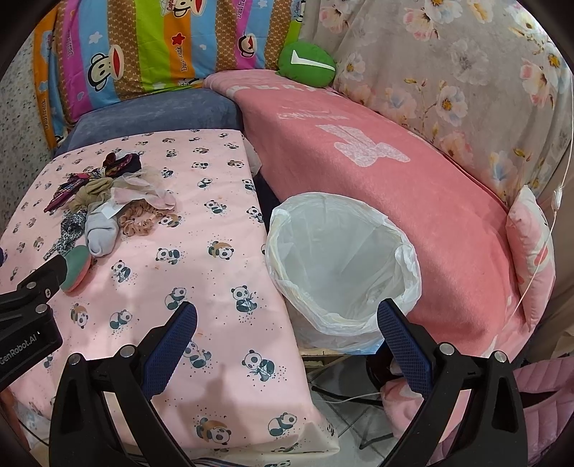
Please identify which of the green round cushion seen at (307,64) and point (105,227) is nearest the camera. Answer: Point (105,227).
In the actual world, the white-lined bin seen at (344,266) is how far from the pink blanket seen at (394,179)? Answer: Approximately 241 mm.
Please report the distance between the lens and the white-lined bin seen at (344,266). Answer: Approximately 500 mm.
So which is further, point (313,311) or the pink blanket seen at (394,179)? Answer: The pink blanket seen at (394,179).
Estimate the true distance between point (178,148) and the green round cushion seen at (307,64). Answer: Approximately 1038 mm.
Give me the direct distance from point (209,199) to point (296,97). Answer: Approximately 681 mm.
